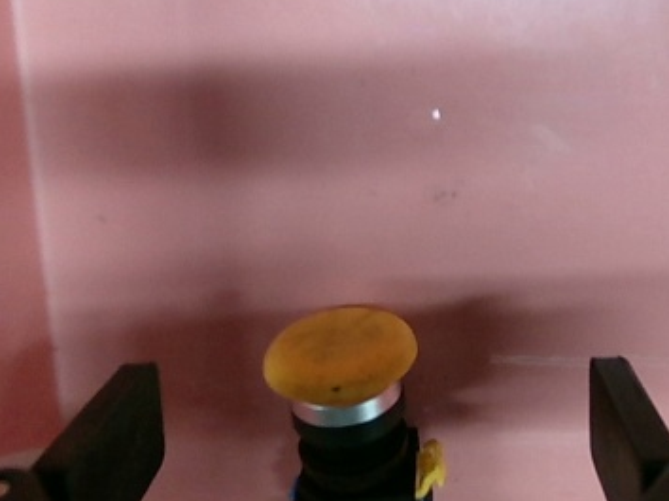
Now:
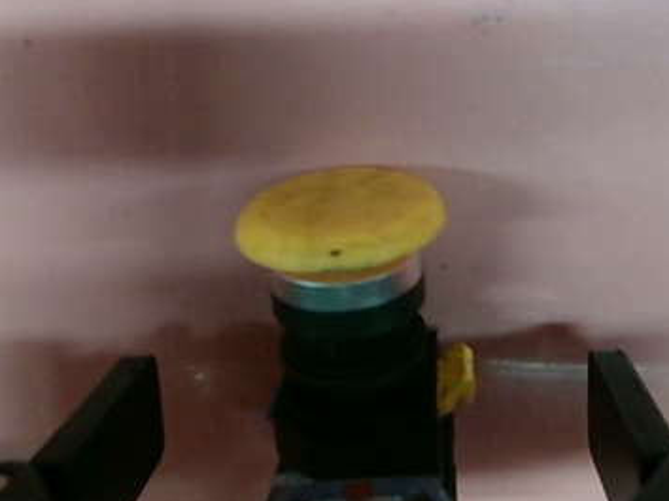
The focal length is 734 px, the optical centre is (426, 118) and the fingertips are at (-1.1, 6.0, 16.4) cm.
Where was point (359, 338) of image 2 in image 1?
[355, 445]
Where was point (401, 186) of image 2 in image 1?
[384, 326]
